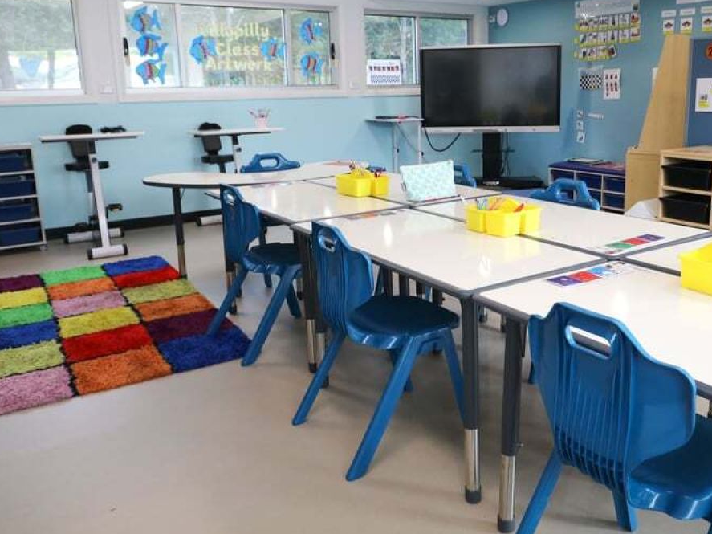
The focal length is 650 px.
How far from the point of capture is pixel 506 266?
2.01 m

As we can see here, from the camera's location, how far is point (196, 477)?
2.37 m

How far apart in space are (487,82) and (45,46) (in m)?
4.01

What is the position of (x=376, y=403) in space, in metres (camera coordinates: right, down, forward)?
(0.10, 0.57, 2.79)

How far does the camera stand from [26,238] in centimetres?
565

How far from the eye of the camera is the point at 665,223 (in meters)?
2.47

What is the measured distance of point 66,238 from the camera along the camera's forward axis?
19.7 feet

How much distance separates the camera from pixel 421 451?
2.38 m

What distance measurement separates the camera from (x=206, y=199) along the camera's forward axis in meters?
6.71

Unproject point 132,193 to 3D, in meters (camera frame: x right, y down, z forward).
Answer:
(-2.02, -0.69, 6.31)

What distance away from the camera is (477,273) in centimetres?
195

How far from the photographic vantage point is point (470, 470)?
6.75 feet

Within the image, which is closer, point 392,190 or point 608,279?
point 608,279

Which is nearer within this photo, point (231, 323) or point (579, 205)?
point (579, 205)

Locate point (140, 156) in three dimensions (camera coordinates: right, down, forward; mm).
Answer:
(-1940, -1038, 6271)

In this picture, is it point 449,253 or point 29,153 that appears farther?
point 29,153

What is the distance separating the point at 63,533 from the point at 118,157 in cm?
460

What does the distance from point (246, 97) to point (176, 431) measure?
459cm

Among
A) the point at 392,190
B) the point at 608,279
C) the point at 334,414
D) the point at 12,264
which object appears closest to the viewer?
the point at 608,279

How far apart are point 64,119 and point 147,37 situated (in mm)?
1062

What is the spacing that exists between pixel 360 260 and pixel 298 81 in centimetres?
518

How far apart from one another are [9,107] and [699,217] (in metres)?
5.48

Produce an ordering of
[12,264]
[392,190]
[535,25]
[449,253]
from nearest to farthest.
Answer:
[449,253] → [392,190] → [12,264] → [535,25]
